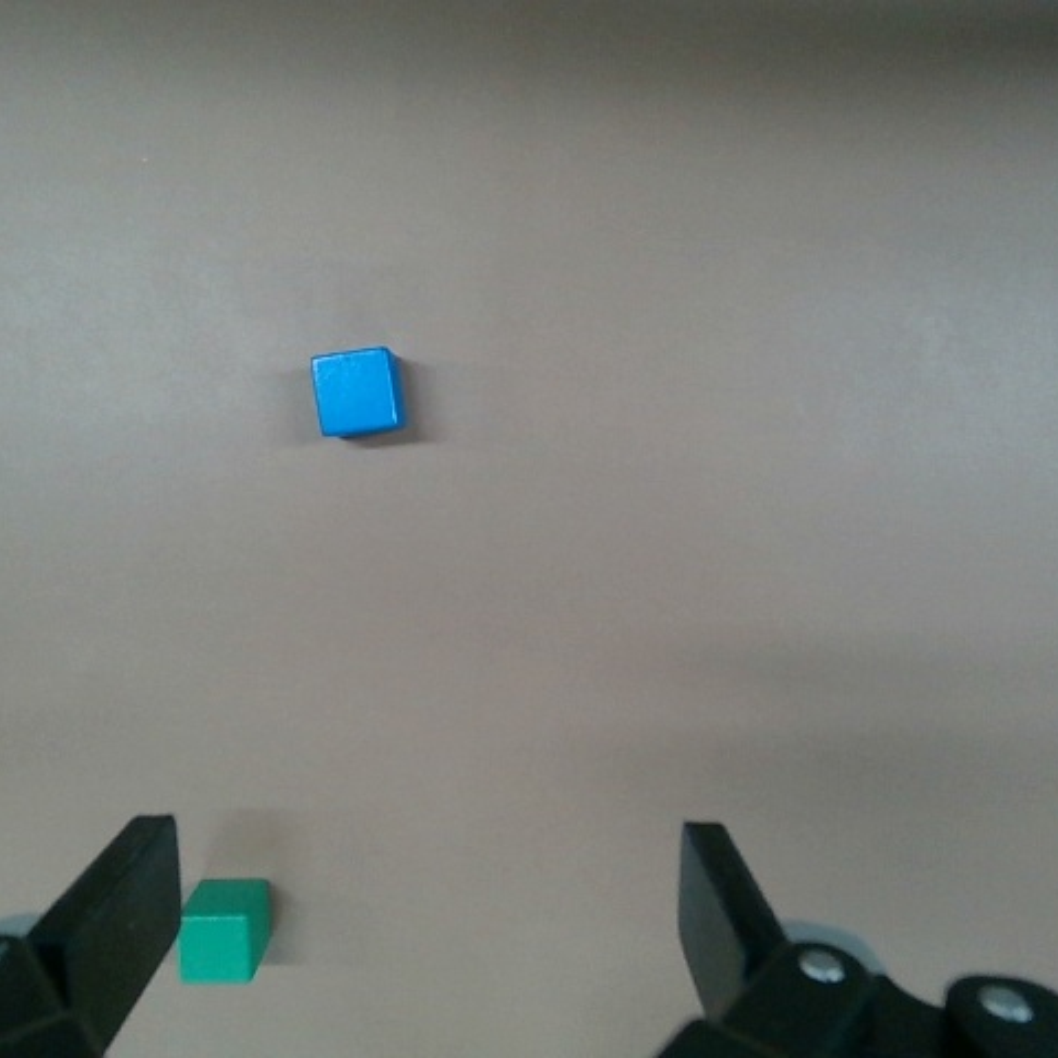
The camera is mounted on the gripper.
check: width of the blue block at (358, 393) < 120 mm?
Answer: Yes.
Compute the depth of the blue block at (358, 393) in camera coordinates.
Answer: Looks like 0.531 m.
